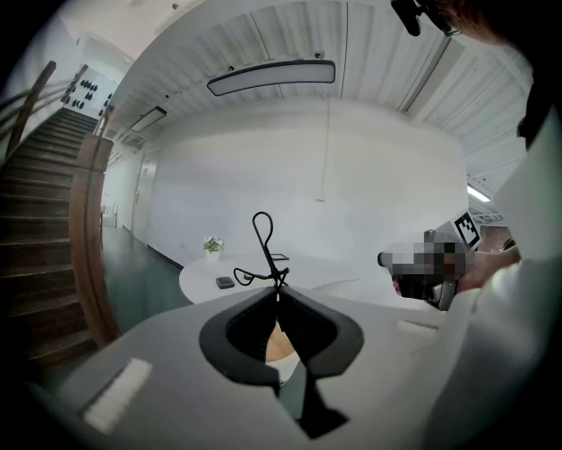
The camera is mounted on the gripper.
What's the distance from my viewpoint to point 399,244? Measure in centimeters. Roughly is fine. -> 105 centimeters
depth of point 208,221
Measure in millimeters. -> 1603 millimeters
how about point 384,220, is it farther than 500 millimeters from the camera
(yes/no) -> Yes
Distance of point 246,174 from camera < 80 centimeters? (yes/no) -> No
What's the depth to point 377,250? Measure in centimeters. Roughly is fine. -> 112 centimeters
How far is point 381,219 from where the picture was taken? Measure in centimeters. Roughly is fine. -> 111 centimeters
